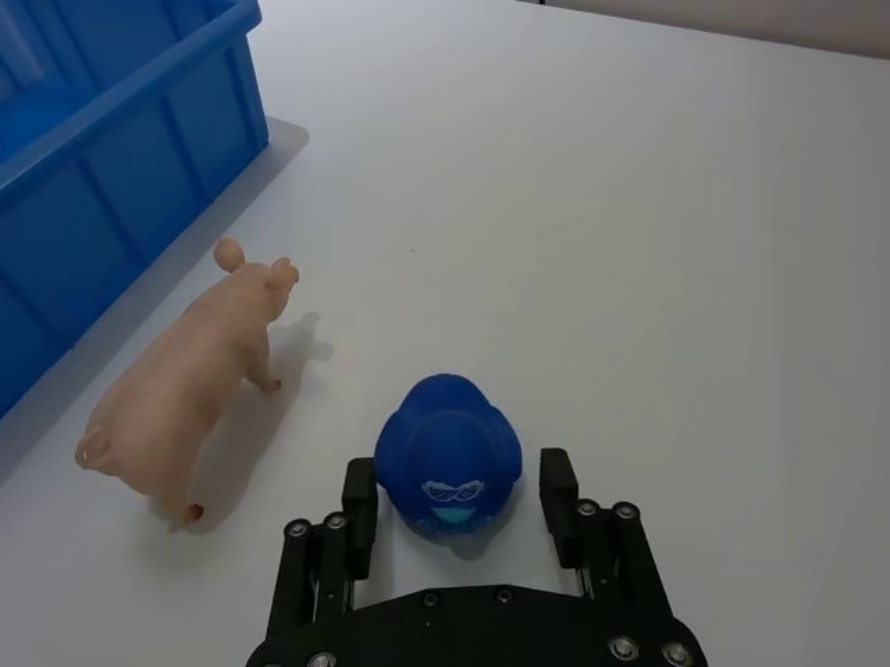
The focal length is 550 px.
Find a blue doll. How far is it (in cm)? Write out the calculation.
Position in the image: (452, 445)
Edge pixels: (398, 509), (497, 410)
Span in pixels = √((497 - 398)² + (509 - 410)²) = 140 px
Actual span ≈ 4.2 cm
Distance from the camera = focal length · actual span / span in pixels = 550 · 4.2 / 140 = 16.5 cm
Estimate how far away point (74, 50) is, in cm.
30.5
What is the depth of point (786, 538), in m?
0.18
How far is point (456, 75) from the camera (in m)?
0.36
